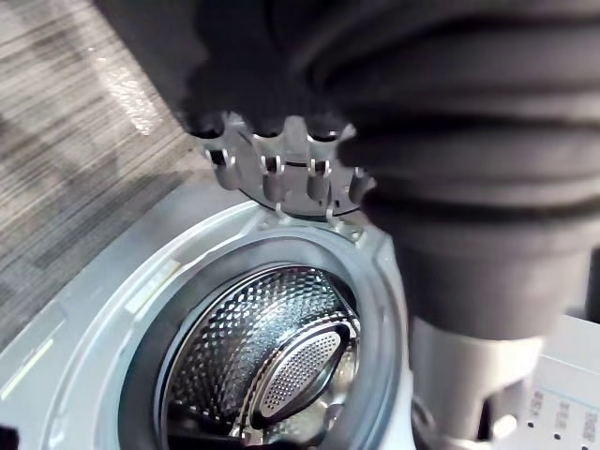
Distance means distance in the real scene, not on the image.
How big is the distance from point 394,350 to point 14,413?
49.3 cm

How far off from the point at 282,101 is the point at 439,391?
0.278 ft

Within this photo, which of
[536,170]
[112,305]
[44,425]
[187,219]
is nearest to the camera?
[536,170]

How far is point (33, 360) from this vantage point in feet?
1.35

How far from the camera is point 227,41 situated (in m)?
0.06

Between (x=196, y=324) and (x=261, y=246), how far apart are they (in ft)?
0.54

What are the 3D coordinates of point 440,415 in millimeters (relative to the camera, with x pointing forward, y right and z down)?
(72, 34, 47)

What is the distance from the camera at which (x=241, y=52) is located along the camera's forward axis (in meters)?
0.07

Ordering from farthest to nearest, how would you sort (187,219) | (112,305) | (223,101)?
1. (187,219)
2. (112,305)
3. (223,101)

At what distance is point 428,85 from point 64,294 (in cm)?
64.6

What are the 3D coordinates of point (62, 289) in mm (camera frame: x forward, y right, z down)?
(508, -442, 104)

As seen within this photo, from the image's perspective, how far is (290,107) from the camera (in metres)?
0.08

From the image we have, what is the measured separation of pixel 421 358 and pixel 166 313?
1.388ft

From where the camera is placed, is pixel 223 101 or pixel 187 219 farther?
pixel 187 219

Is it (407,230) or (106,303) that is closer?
(407,230)

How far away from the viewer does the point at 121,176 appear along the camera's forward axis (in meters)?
0.57

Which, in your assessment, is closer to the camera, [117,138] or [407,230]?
[407,230]

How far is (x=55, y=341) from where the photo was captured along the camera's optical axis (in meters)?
0.42

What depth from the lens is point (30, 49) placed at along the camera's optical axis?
44.0 centimetres

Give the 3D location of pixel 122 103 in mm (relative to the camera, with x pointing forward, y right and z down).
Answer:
(551, -361, -248)

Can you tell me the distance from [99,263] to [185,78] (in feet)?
1.88

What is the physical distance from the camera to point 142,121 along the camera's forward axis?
58.5cm

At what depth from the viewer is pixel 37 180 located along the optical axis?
480 mm
